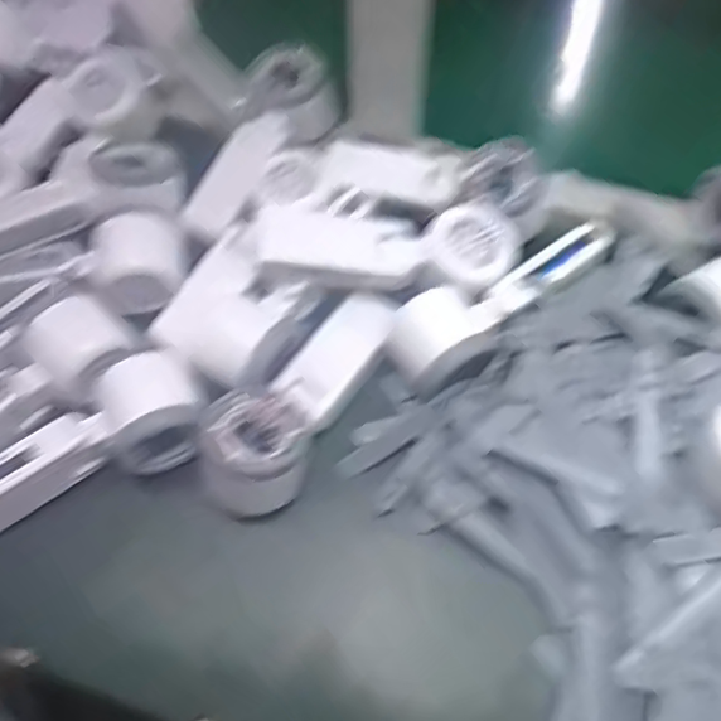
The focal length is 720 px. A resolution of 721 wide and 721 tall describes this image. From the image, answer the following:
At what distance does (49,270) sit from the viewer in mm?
465

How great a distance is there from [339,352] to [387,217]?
0.338 feet

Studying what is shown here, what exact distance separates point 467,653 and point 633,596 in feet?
0.315

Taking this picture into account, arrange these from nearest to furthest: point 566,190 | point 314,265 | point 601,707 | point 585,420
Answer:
point 601,707 → point 585,420 → point 314,265 → point 566,190

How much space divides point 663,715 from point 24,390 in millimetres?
400

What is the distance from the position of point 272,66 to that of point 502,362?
0.283 meters

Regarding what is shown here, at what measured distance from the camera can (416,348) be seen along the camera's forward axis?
46.1cm

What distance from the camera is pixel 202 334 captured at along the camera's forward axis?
18.60 inches

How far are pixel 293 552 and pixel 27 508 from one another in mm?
159

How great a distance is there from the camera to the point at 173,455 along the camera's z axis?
437 millimetres

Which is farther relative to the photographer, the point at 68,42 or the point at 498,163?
the point at 68,42

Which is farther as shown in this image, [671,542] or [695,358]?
[695,358]

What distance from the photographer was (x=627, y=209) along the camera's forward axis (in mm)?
527

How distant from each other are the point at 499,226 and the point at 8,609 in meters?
0.384

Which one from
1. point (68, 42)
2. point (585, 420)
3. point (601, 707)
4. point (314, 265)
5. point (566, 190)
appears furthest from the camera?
point (68, 42)

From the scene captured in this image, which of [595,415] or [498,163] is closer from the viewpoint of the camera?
[595,415]

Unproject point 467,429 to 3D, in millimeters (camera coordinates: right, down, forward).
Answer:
(62, 40, 424)

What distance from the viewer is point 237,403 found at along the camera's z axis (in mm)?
411

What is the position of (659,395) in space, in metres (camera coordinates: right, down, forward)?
(0.177, 0.021, 0.428)

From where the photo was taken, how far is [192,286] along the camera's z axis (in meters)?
0.473

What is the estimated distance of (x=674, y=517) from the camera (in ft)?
1.306

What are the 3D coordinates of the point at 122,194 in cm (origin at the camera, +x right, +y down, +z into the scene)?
(-15.7, -10.9, 47.7)

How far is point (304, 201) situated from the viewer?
48.9cm
